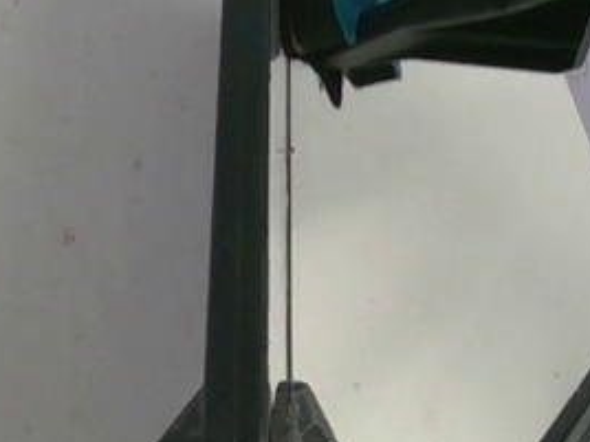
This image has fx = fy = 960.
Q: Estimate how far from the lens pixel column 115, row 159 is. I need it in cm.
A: Roughly 32.0 cm
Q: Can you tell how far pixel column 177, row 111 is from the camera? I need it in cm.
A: Roughly 35.1 cm
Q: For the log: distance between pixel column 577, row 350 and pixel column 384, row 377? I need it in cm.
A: Roughly 21.2 cm
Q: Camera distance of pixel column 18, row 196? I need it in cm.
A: Roughly 28.4 cm
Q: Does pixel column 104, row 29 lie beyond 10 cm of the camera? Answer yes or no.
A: Yes
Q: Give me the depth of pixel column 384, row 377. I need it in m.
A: Roughly 0.404 m
